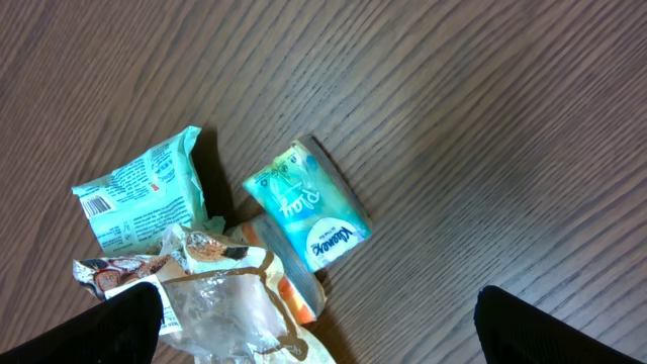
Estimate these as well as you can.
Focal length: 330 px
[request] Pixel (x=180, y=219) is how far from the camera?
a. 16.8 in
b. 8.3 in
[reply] b
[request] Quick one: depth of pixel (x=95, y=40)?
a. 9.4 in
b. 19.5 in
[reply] a
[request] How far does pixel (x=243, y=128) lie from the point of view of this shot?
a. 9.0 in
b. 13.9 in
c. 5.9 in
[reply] a
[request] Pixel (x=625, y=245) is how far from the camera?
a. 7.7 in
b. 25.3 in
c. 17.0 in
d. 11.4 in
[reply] a
